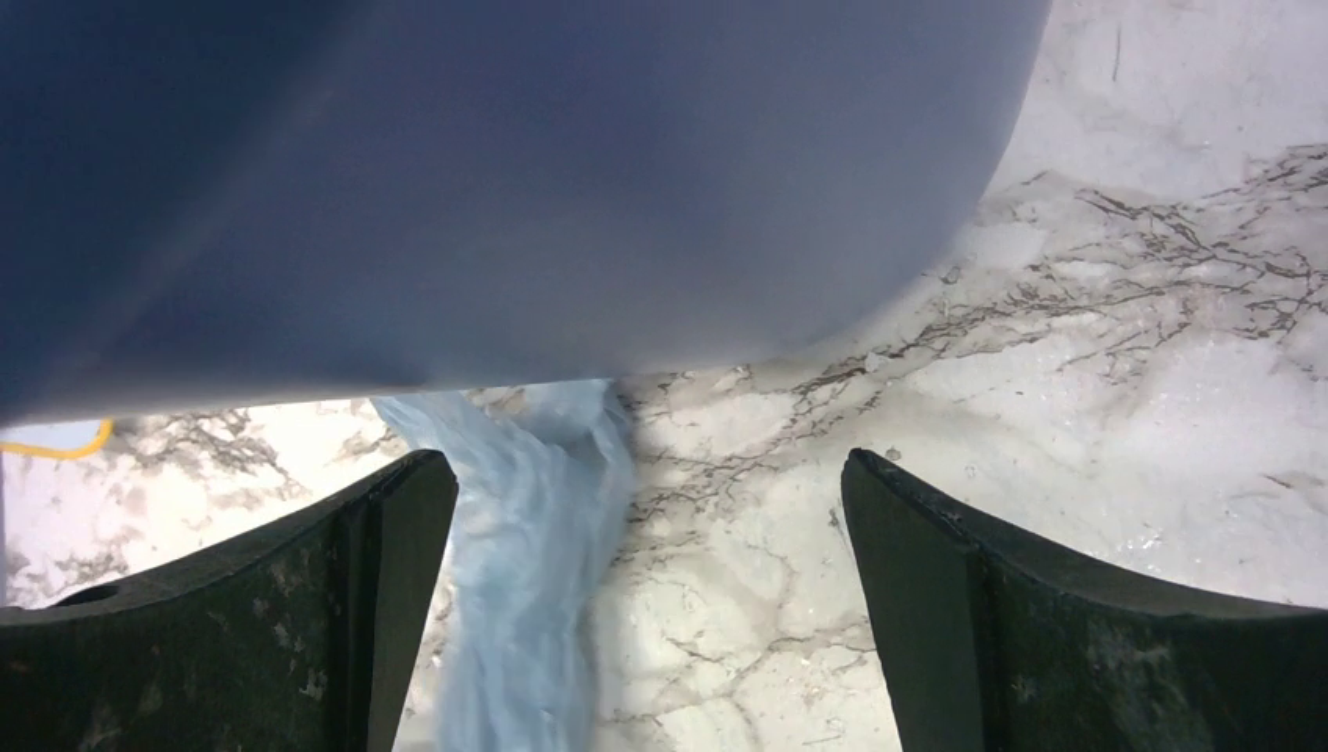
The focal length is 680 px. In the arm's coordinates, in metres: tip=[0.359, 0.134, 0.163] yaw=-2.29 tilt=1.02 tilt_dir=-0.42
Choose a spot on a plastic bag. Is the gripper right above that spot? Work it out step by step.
Plastic bag: pixel (537, 447)
Where the gripper would land: (810, 449)
Offset right in the picture: about -0.131 m
Offset up in the picture: about 0.001 m
Picture right, in the arm's axes = (cos(yaw), sin(yaw)) = (cos(-2.29), sin(-2.29)) = (-0.659, -0.752)
Picture up, in the arm's axes = (-sin(yaw), cos(yaw)) = (0.752, -0.659)
Move = offset right * picture right + offset up * picture up = -0.131 * (-0.659, -0.752) + 0.001 * (0.752, -0.659) = (0.087, 0.098) m
Target = tip + move = (0.359, 0.134) + (0.087, 0.098) = (0.446, 0.232) m
Distance to move = sqrt(0.087^2 + 0.098^2) = 0.131 m
Lined up (within 0.02 m)? 0.131 >= 0.02, so no
